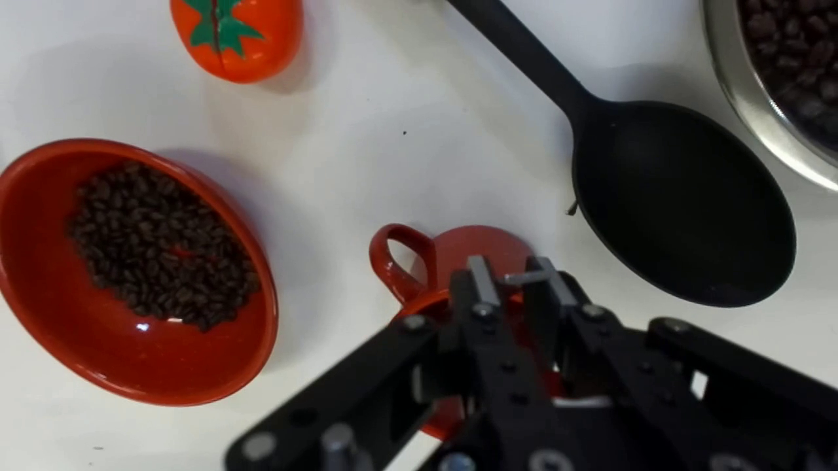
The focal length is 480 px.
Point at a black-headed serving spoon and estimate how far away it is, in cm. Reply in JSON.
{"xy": [681, 195], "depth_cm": 21.8}
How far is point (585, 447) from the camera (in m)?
0.08
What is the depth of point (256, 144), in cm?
26.8
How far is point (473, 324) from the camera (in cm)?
12.3
